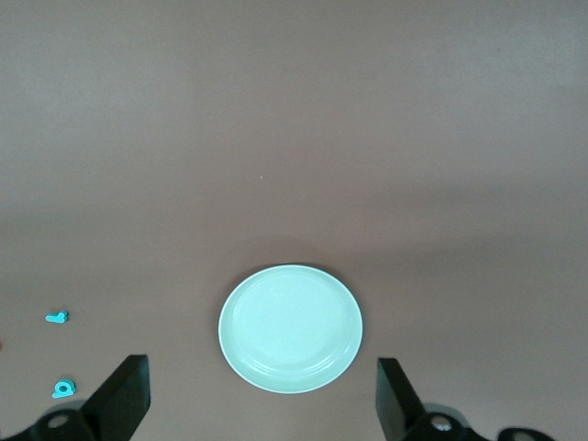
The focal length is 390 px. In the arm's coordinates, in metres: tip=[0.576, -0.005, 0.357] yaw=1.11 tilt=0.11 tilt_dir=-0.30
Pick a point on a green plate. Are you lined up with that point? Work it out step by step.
Green plate: pixel (290, 329)
Where the gripper would land: (275, 209)
Error right in the image ≈ 0.018 m
Error up in the image ≈ -0.175 m
Image right, in the arm's axes = (cos(yaw), sin(yaw)) = (cos(1.11), sin(1.11)) = (0.445, 0.896)
Image up, in the arm's axes = (-sin(yaw), cos(yaw)) = (-0.896, 0.445)
Move = error right · image right + error up · image up = 0.018 · (0.445, 0.896) + (-0.175) · (-0.896, 0.445) = (0.165, -0.062) m
Target = tip + move = (0.576, -0.005) + (0.165, -0.062) = (0.741, -0.067) m
Distance to move = √(0.165² + (-0.062)²) = 0.176 m
Lined up (within 0.02 m)? 0.176 ≥ 0.02, so no
